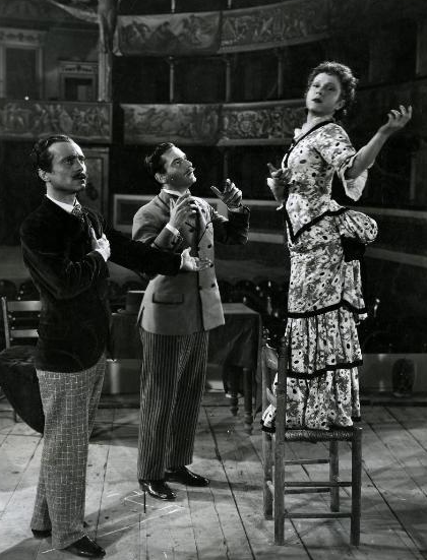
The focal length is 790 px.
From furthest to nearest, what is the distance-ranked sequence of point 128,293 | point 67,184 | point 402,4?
point 402,4
point 128,293
point 67,184

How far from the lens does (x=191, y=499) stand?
385cm

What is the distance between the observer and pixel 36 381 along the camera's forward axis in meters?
4.49

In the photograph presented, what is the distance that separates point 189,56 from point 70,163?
11040mm

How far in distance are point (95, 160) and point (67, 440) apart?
11.4 metres

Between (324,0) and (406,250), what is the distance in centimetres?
407

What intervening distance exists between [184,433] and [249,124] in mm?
9651

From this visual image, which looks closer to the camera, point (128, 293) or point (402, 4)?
point (128, 293)

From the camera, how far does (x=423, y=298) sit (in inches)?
374

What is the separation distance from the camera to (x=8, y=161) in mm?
15184

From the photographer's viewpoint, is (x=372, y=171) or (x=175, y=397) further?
(x=372, y=171)

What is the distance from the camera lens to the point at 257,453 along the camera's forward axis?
15.2ft

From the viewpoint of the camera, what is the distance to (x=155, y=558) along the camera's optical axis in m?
3.17

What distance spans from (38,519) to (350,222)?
5.81ft

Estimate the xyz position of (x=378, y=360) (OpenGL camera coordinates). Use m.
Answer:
(1.25, -0.61, -6.04)

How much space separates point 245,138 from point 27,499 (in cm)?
1000

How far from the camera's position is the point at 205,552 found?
10.6ft

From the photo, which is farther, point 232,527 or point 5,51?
point 5,51

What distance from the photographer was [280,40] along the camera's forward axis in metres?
12.3

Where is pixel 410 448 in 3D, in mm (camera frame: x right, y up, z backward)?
(1164, -998, -4714)

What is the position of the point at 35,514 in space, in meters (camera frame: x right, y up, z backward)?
(-0.74, -0.98, -3.30)

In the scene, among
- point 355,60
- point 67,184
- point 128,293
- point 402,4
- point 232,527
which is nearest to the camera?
point 67,184

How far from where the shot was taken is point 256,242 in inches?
524
